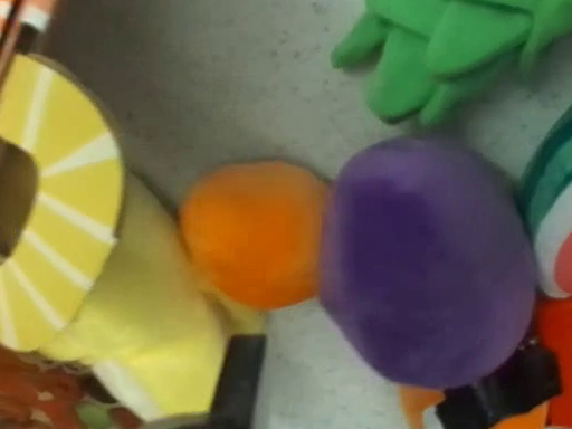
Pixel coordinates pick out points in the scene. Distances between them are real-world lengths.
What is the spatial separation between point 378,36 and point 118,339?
12.9cm

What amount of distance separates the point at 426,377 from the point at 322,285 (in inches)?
1.77

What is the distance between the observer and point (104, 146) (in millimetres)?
181

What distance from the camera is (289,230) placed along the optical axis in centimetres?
28.0

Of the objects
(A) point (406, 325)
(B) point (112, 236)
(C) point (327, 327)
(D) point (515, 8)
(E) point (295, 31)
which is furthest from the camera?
(C) point (327, 327)

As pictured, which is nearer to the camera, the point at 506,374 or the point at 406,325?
the point at 406,325

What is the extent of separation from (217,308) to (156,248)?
0.038 metres

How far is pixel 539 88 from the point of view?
27.5 cm

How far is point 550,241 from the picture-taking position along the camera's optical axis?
25.7 cm

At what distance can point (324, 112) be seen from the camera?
291 millimetres

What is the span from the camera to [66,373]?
32.1 cm

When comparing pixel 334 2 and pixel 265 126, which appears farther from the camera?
pixel 265 126

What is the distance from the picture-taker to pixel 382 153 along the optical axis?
0.253 meters

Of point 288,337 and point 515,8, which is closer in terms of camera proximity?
point 515,8

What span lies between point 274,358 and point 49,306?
0.166 metres

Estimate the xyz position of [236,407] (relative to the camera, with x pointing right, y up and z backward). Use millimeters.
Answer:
(-8, -30, -127)

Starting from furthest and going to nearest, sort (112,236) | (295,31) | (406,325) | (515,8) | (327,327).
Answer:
(327,327) → (295,31) → (406,325) → (515,8) → (112,236)

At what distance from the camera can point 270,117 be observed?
295 mm

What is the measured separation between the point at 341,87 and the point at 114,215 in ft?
0.410

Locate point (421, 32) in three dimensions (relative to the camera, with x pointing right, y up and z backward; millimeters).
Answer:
(39, 52, -236)

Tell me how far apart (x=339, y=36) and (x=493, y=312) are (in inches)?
4.11

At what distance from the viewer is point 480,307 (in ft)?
0.815

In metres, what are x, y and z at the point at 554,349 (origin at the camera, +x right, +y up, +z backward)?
(0.100, -0.050, -0.298)
